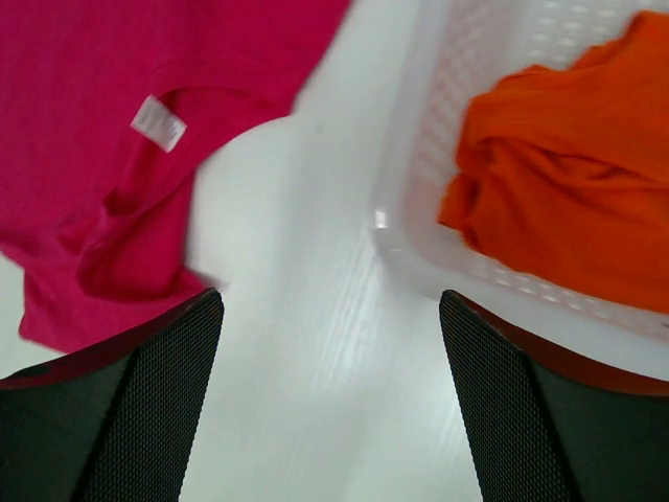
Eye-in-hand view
Q1. How far does the arm still need to advance before the fingertips are even with the orange t-shirt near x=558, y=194, in centimeters?
A1. The orange t-shirt is 6.8 cm ahead.

Q2. how far the white plastic lattice basket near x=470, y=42 from gripper fingers
Answer in centimeters.
A2. Around 21.1 cm, I'd say.

Q3. Does the end effector have to travel left to line up with the orange t-shirt? Write 1 for yes and 0 for no.
A3. 0

